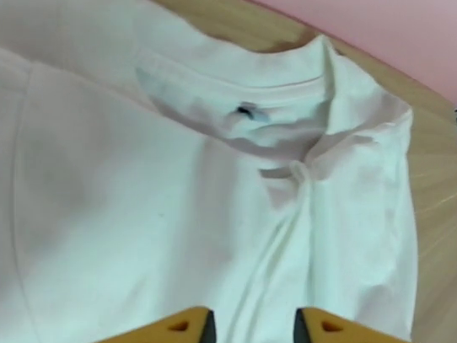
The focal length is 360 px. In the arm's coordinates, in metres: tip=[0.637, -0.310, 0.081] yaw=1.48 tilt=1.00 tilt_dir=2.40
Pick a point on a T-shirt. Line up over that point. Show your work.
T-shirt: at (161, 179)
Going straight down, the gripper lands at: (153, 292)
Gap right in the picture ≈ 0.003 m
Gap up in the picture ≈ 0.048 m
Picture right, in the arm's axes = (cos(yaw), sin(yaw)) = (cos(1.48), sin(1.48)) = (0.091, 0.996)
Picture up, in the arm's axes = (-sin(yaw), cos(yaw)) = (-0.996, 0.091)
Move = gap right × picture right + gap up × picture up = 0.003 × (0.091, 0.996) + 0.048 × (-0.996, 0.091) = (-0.048, 0.007) m
New position = tip + move = (0.637, -0.310) + (-0.048, 0.007) = (0.589, -0.303) m
Distance to move = √((-0.048)² + 0.007²) = 0.049 m
Lined up to begin with (within 0.02 m)? 0.049 ≥ 0.02, so no
